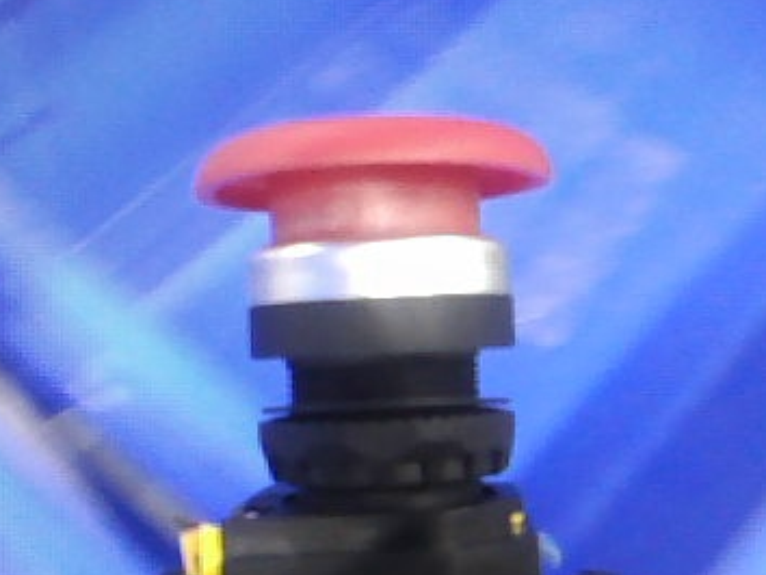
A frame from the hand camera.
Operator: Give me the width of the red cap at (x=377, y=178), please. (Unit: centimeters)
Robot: 1.2 centimeters
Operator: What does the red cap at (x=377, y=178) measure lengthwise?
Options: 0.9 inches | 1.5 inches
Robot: 1.5 inches
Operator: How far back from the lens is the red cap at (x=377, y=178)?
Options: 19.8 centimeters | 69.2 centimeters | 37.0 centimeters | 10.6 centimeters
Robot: 10.6 centimeters
